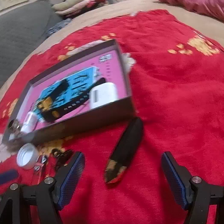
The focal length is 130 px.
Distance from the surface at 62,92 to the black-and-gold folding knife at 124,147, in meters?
Around 0.201 meters, point to point.
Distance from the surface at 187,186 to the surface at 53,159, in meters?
Around 0.193 meters, point to point.
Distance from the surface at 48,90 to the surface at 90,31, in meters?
Around 0.355 meters, point to point.
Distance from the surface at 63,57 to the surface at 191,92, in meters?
Around 0.409 meters, point to point.
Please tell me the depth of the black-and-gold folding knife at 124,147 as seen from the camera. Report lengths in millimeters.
Around 144 millimeters.
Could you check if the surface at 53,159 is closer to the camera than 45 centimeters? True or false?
True.
